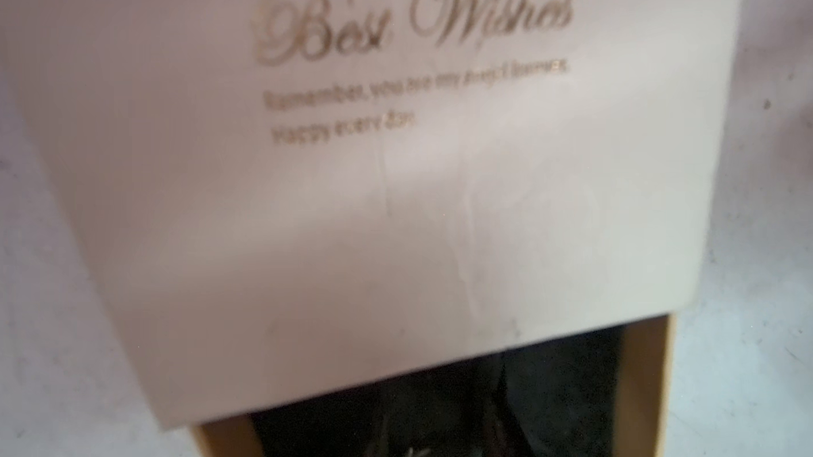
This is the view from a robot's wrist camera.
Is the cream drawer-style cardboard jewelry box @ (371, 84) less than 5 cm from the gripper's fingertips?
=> no
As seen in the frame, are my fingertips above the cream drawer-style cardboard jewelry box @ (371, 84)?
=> no
